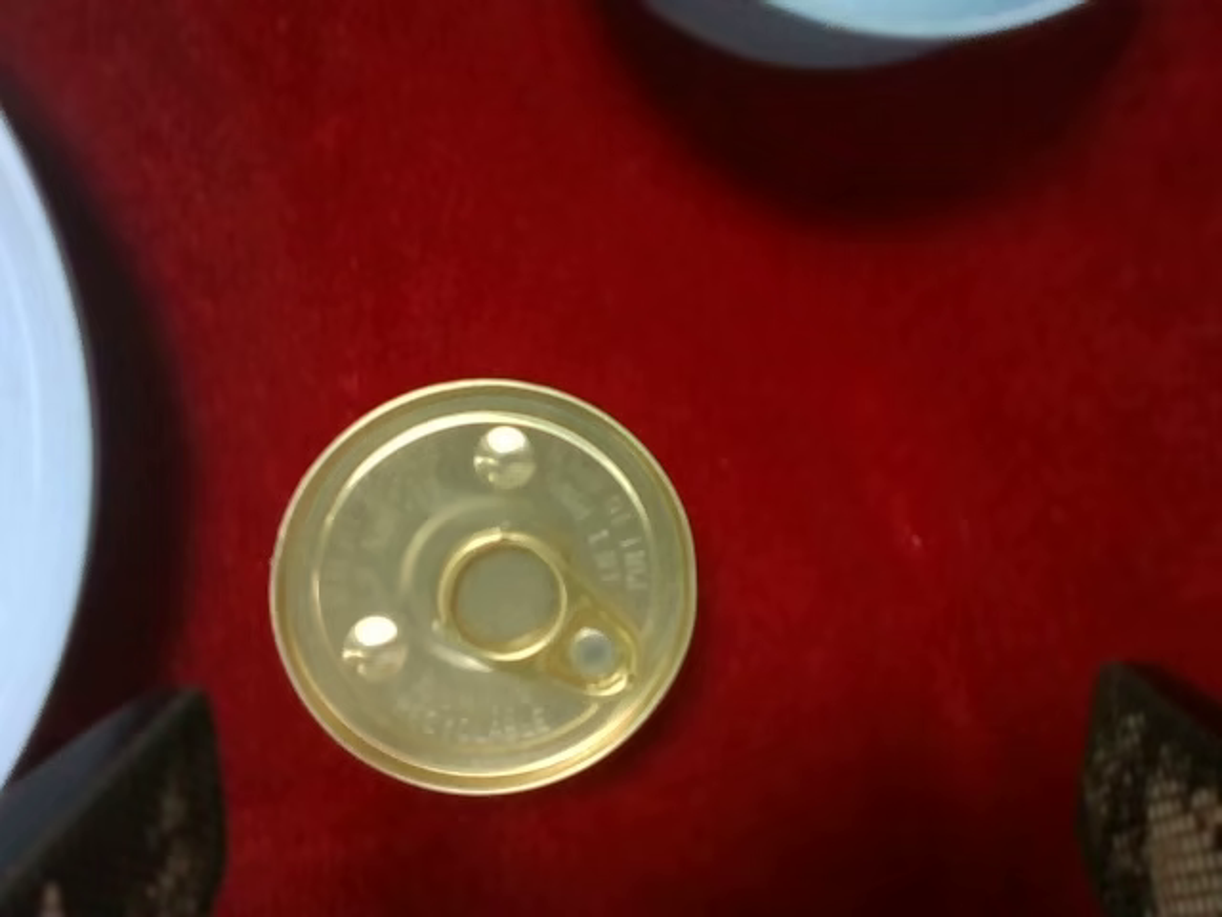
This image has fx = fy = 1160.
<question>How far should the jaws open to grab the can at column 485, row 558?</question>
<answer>2.6 inches</answer>
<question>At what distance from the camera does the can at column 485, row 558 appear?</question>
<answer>7.2 inches</answer>
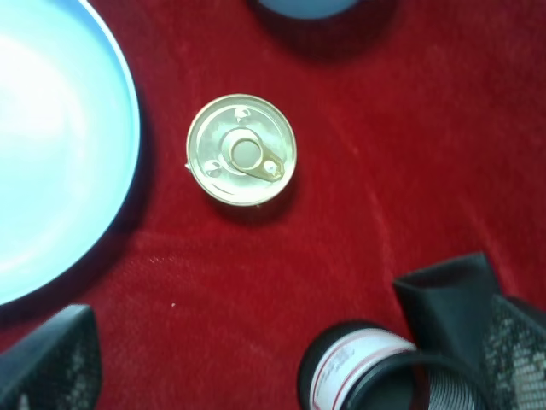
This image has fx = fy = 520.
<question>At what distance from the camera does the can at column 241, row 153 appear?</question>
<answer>12.2 inches</answer>
